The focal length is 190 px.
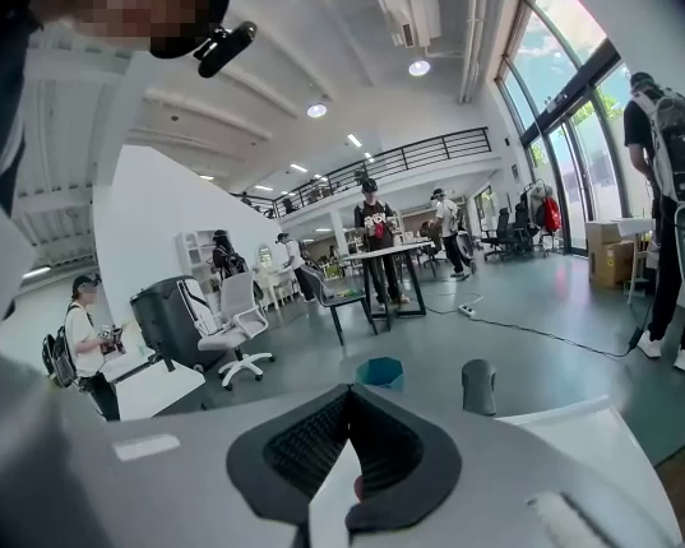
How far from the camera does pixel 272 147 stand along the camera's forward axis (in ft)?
21.14

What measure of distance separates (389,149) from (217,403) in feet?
22.05

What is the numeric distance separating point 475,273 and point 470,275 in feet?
0.64

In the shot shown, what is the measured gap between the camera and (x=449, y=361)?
3.424 ft

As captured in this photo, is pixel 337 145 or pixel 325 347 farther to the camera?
pixel 337 145

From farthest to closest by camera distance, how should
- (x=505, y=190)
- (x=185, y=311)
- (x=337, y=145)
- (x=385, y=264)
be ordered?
(x=337, y=145) → (x=505, y=190) → (x=385, y=264) → (x=185, y=311)

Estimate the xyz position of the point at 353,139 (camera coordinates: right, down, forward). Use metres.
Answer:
(0.350, -4.568, 5.858)

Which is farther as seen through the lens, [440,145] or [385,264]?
[440,145]

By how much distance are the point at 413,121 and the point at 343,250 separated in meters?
4.54

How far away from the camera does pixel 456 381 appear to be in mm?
852

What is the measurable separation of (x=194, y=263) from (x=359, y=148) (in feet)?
19.66

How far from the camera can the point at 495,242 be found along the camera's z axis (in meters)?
3.45

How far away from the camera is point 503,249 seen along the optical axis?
3.63 meters

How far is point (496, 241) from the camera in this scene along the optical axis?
3410 millimetres

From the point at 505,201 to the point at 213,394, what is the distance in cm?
651.6

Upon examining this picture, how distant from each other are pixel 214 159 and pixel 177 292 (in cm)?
744.3

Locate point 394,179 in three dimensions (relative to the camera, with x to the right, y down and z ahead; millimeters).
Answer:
(1435, -2678, 5029)

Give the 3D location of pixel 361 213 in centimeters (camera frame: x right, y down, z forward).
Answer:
(23.1, -74.7, 231.7)

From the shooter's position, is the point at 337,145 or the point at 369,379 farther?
the point at 337,145

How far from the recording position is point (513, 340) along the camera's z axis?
0.99 metres

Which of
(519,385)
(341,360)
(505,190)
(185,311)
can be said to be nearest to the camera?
(519,385)

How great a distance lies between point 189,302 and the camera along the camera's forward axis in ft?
5.59

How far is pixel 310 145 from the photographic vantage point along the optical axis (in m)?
6.23
